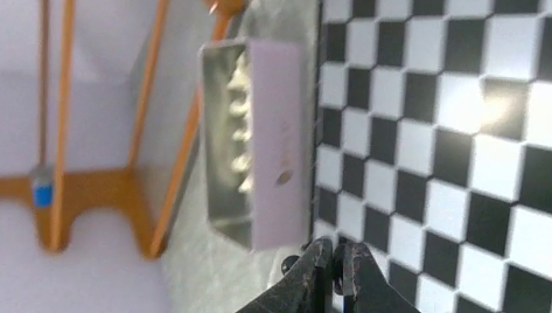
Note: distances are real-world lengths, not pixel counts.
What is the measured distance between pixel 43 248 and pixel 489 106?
74.4 centimetres

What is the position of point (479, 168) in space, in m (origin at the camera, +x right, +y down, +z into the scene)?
(0.113, 0.007, 0.270)

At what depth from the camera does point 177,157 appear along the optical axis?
0.71 meters

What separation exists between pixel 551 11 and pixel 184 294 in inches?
27.54

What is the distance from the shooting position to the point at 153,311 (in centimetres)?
88.1

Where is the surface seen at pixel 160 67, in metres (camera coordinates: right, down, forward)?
(-0.164, -0.130, 0.789)

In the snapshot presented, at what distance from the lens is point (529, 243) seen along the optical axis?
243mm

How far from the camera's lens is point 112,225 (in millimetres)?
907

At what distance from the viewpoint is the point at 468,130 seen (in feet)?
0.90

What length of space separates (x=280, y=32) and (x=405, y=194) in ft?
0.75

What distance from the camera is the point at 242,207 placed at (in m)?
0.57

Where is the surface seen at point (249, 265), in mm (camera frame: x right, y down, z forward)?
(-29, 126, 592)

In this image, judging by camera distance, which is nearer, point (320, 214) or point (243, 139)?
point (320, 214)

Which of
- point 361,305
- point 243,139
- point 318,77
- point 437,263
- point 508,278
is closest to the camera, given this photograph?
point 361,305

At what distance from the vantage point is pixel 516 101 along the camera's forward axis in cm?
24.7

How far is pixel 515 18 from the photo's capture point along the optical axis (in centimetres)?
24.5

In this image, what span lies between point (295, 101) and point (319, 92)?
53 mm

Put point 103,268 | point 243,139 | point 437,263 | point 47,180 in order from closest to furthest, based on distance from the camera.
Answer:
1. point 437,263
2. point 243,139
3. point 47,180
4. point 103,268

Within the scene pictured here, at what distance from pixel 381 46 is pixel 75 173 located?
0.71 metres

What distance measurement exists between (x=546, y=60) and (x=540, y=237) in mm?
88

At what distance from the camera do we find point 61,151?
677 millimetres

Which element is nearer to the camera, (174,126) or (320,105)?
(320,105)
